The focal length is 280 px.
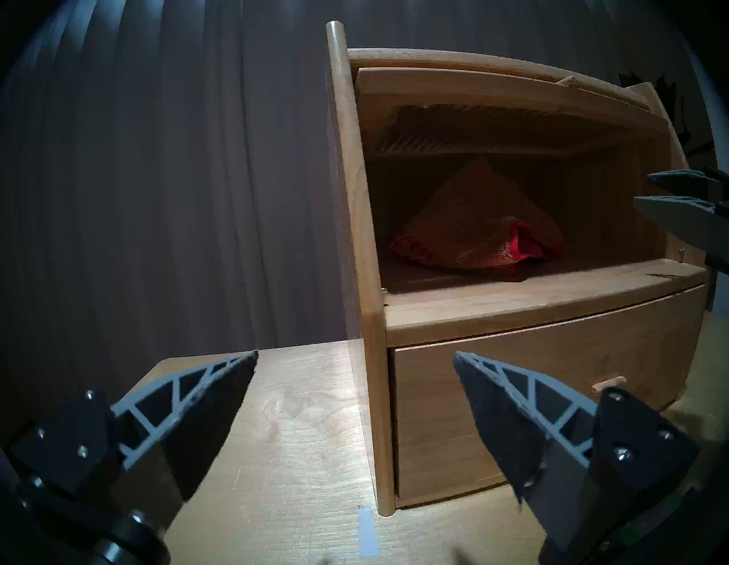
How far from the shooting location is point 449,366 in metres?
0.167

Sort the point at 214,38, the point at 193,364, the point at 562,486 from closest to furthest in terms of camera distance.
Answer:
the point at 562,486, the point at 193,364, the point at 214,38

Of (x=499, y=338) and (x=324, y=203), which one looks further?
(x=324, y=203)

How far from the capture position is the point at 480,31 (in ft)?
3.066

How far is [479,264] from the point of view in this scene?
0.252 meters

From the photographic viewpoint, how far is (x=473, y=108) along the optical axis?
0.227 m

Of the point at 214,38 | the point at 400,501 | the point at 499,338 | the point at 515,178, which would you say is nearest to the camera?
the point at 499,338

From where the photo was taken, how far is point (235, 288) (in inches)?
39.91

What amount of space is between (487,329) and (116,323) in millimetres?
1360

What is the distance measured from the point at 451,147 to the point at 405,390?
0.318 meters

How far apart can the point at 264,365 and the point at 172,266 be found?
2.533ft

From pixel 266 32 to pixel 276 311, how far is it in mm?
1053

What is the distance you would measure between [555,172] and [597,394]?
41.4cm

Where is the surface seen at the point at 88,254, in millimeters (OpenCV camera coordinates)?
(-1089, -107, 922)

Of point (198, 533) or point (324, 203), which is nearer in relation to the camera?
point (198, 533)

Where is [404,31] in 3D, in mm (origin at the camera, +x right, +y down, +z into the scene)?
(168, -967, 931)

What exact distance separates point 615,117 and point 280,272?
3.243ft

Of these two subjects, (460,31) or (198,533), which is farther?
(460,31)

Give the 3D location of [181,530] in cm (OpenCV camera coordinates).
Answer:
(-15.3, 21.2, 18.0)

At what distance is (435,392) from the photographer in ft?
0.553

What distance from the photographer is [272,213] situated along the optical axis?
986 mm

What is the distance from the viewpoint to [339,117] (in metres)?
0.167

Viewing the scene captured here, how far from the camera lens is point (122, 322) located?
0.991 metres
